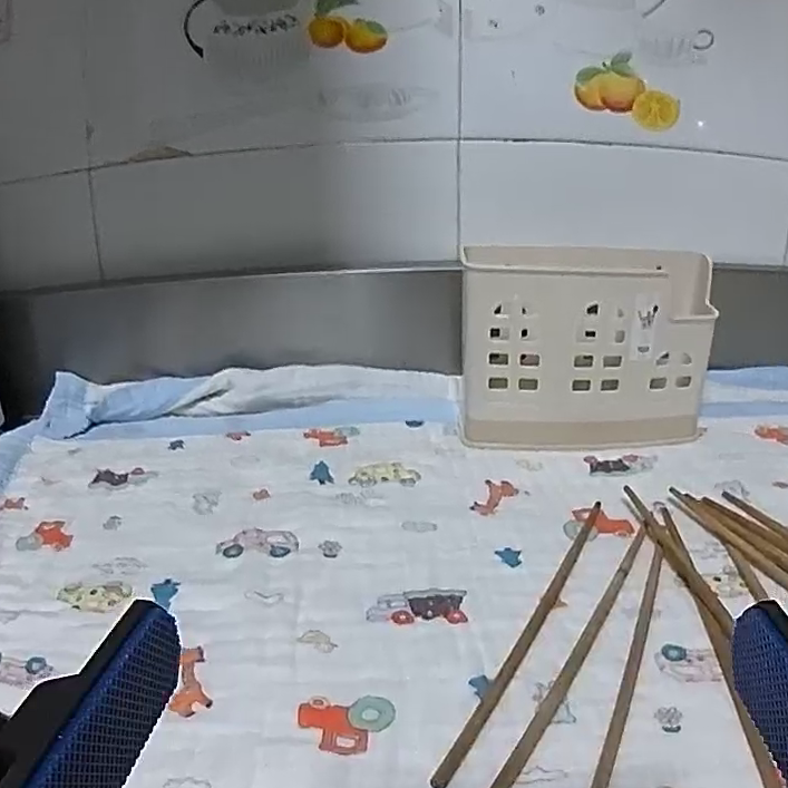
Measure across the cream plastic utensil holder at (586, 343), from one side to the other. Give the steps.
Real size: about 15.6 cm
Opposite edges: (589, 247), (589, 447)
Apparent size = 447 - 247 = 200 px
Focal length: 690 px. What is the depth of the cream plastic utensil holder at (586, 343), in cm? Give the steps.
Distance = focal length * real size / apparent size = 690 * 15.6 / 200 = 53.8 cm
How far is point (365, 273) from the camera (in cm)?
56.9
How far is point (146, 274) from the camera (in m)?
0.575
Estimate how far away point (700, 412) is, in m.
0.584
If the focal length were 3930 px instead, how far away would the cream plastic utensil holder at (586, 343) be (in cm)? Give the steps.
Distance = focal length * real size / apparent size = 3930 * 15.6 / 200 = 306.5 cm
